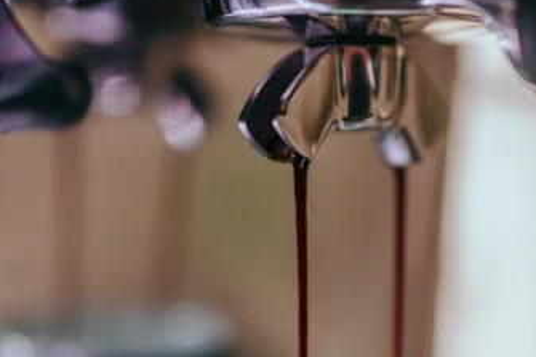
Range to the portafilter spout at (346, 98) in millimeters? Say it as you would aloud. Three hundred eighty-four millimetres.
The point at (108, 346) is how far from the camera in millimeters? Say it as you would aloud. Five hundred sixteen millimetres.
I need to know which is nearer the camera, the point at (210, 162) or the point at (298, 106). The point at (298, 106).
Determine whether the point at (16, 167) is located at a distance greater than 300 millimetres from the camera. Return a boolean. True
